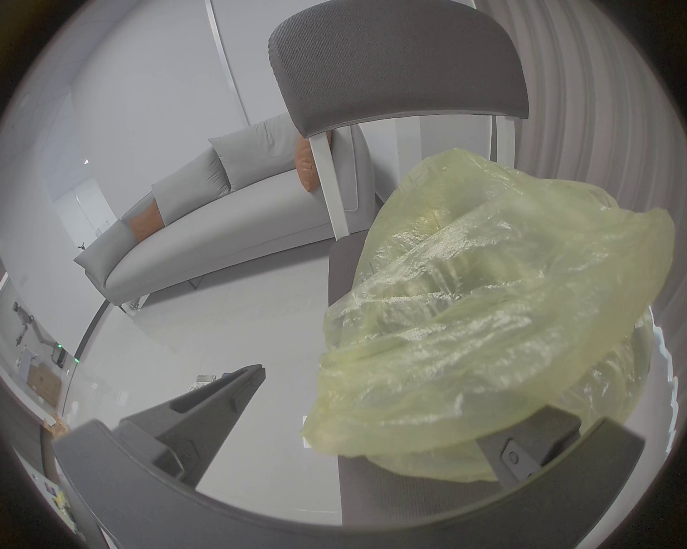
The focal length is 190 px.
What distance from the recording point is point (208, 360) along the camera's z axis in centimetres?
66.7

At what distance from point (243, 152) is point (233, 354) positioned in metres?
1.149

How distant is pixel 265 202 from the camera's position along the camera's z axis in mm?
754

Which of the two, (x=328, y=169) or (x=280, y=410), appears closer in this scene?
(x=328, y=169)

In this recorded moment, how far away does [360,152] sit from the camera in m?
0.632

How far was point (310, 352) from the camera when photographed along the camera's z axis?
631 mm

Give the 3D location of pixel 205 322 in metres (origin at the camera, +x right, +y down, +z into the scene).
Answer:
(-0.745, 0.257, 0.837)

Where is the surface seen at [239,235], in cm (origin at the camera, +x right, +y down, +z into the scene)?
(-50.5, -19.3, 81.8)

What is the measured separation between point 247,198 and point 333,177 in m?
0.752

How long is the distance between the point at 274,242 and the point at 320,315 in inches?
17.34

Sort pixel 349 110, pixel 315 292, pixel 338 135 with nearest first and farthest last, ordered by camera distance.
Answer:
pixel 349 110, pixel 338 135, pixel 315 292

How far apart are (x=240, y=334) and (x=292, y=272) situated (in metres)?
0.411

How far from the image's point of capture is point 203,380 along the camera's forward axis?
59.3 cm

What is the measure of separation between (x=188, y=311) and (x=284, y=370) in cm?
85.4

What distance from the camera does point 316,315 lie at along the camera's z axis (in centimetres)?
74.7

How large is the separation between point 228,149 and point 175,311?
1120 mm

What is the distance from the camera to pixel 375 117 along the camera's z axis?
0.633 ft

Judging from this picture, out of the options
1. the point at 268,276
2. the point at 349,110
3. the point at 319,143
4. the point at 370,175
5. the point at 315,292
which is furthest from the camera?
the point at 268,276

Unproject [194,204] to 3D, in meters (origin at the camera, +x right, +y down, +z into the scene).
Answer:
(-1.090, -0.515, 1.070)

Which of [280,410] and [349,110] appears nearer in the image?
[349,110]

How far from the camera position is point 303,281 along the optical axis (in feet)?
3.005

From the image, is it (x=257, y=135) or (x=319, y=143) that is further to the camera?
(x=257, y=135)

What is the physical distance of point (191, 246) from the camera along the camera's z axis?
822 mm
